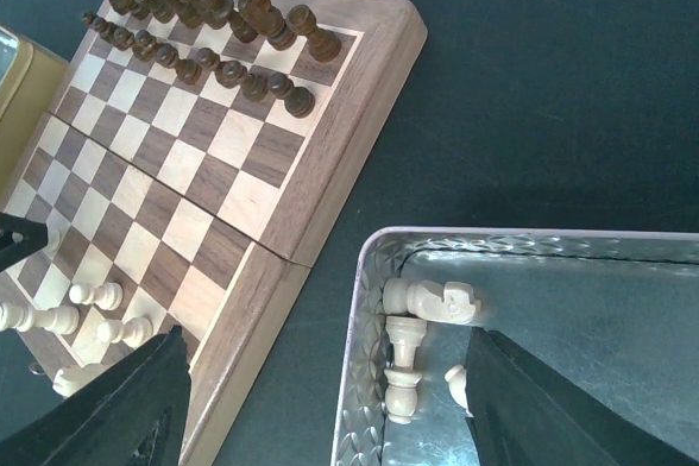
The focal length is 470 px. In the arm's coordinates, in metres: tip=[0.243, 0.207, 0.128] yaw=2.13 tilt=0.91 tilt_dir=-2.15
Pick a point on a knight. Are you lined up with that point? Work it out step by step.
Knight: at (428, 298)
Where the gripper would land, going straight down: (463, 360)
Error right in the image ≈ -0.007 m
Error up in the image ≈ 0.023 m
Image right, in the arm's axes = (cos(yaw), sin(yaw)) = (cos(2.13), sin(2.13)) = (-0.531, 0.848)
Image up, in the arm's axes = (-sin(yaw), cos(yaw)) = (-0.848, -0.531)
Move = error right · image right + error up · image up = -0.007 · (-0.531, 0.848) + 0.023 · (-0.848, -0.531) = (-0.016, -0.018) m
Target = tip + move = (0.243, 0.207) + (-0.016, -0.018) = (0.227, 0.189) m
Distance to move = √((-0.016)² + (-0.018)²) = 0.024 m
Lined up (within 0.02 m)? 0.024 ≥ 0.02, so no
